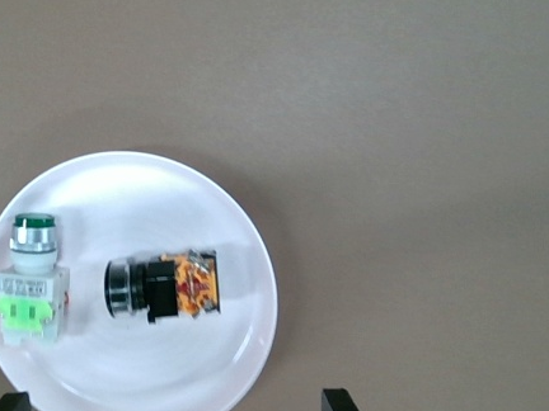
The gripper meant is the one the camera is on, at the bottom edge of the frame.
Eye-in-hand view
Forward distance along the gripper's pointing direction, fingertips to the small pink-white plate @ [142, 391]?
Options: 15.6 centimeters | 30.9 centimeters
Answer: 15.6 centimeters
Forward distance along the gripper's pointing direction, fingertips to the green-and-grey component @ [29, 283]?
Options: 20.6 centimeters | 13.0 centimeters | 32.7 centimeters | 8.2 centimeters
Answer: 13.0 centimeters
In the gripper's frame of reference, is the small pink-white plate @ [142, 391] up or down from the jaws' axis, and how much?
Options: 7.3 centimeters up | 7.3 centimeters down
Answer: 7.3 centimeters down
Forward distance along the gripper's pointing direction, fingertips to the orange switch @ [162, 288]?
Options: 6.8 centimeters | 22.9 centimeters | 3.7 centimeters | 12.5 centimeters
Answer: 12.5 centimeters
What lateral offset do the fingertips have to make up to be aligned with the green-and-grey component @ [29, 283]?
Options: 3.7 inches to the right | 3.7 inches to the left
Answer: 3.7 inches to the left
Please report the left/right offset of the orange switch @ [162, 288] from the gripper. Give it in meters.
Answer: 0.015 meters to the left
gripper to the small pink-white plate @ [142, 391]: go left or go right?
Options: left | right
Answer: left
